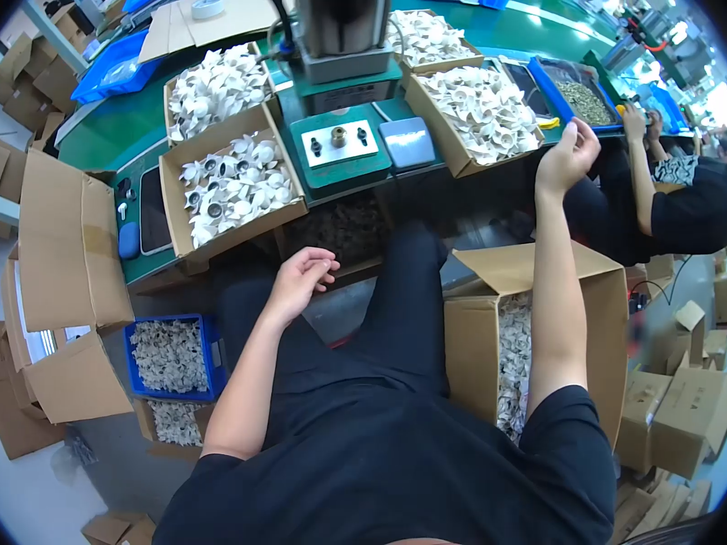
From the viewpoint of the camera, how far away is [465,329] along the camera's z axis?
48.6cm

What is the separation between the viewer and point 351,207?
110.5 cm

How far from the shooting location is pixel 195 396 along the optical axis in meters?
0.931

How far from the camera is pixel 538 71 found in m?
0.467

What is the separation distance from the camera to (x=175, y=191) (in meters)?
0.365

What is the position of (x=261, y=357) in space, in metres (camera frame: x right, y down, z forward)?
(-0.148, 0.124, 0.377)

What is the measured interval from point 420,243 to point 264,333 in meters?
0.409

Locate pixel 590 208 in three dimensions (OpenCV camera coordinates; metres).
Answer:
(0.741, -0.210, 0.668)

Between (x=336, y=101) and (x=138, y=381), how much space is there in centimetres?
140.0

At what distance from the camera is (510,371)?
681mm

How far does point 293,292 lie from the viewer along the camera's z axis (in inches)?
15.83

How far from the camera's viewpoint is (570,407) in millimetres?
237

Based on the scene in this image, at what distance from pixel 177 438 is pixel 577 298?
1.441 metres

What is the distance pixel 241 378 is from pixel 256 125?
1.322ft

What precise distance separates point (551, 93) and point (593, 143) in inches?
13.64

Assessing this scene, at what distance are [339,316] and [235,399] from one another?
0.754 m

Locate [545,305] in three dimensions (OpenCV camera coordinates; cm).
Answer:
(26.8, 4.8, 34.7)

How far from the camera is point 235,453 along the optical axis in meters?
0.308
